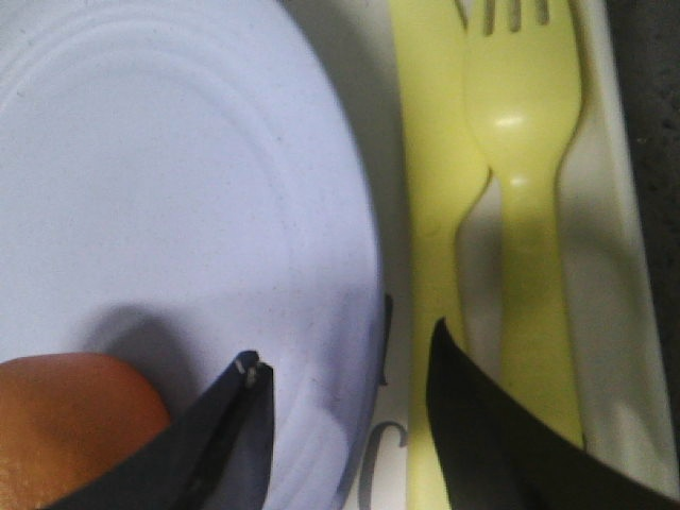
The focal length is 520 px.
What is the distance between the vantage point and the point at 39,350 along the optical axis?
0.212 metres

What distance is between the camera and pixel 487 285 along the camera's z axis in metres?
0.133

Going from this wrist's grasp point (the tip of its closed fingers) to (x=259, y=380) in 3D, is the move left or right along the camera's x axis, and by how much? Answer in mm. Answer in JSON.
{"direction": "left", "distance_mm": 18}

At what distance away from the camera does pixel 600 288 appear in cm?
12.0

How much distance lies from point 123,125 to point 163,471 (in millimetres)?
148

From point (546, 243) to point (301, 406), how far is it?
0.278 ft

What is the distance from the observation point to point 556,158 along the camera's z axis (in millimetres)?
122

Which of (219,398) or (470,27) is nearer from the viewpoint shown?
(219,398)

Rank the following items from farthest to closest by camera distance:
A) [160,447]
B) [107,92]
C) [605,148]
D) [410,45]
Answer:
1. [107,92]
2. [410,45]
3. [605,148]
4. [160,447]

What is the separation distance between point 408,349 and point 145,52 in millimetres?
134

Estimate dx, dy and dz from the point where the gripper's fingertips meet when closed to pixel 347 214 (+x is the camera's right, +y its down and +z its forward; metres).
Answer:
(0.000, -0.039, 0.016)

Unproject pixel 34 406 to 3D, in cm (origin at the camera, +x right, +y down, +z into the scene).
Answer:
(-7.6, 4.1, 13.2)

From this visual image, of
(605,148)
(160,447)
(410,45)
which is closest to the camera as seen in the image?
(160,447)

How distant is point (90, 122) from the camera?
0.195 m

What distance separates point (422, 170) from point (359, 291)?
3.6 cm

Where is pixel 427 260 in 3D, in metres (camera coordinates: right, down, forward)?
(0.024, 0.005, 0.138)

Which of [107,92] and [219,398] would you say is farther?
[107,92]

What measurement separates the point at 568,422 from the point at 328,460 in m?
0.067

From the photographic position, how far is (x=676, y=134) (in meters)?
0.118

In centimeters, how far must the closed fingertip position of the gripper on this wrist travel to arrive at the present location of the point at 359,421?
3.4

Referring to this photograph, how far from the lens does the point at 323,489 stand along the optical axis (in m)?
0.153

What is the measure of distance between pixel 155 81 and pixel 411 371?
12.8 cm

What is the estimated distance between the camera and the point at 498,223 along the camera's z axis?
0.131 m

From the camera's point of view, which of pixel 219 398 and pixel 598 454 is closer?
pixel 219 398

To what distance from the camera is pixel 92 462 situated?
132mm

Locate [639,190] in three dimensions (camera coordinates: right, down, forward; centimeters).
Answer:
(6.9, -1.2, 12.1)

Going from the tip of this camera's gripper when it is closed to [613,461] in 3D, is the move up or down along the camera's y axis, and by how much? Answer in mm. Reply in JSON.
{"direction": "down", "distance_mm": 18}
